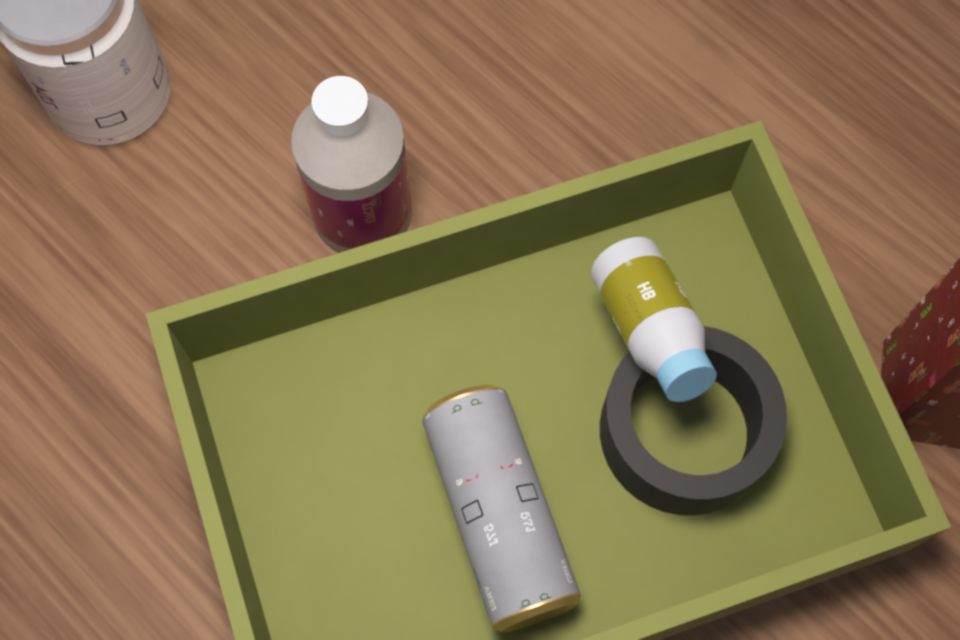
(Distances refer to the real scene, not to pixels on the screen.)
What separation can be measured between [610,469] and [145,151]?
0.368 meters

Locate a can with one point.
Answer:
[500,508]

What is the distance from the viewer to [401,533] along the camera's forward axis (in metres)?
0.771

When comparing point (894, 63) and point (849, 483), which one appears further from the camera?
point (894, 63)

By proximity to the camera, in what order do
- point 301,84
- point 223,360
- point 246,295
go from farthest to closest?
1. point 301,84
2. point 223,360
3. point 246,295

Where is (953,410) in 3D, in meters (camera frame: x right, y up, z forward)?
(0.264, -0.051, 0.727)

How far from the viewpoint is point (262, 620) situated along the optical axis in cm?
73.8

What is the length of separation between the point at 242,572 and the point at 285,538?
0.180ft

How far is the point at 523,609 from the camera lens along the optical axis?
70.6 cm

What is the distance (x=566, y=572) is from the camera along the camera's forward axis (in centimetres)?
72.2

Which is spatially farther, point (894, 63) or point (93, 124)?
point (894, 63)

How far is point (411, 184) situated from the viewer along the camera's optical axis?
851 millimetres

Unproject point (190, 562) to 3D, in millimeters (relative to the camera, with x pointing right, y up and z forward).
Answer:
(-171, -143, 768)

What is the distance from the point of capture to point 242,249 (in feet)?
2.741

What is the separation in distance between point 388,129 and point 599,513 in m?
0.258

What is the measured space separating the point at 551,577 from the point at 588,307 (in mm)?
185

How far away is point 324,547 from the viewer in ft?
2.521

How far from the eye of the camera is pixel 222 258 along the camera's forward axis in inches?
32.81
